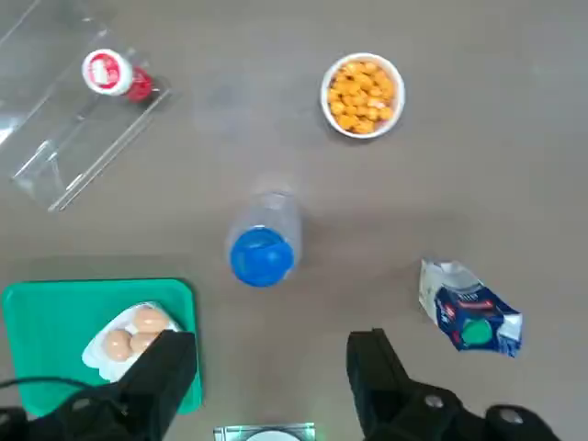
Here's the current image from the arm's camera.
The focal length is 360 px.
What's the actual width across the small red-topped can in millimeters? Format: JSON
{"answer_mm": 51}
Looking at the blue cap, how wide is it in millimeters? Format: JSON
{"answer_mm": 62}
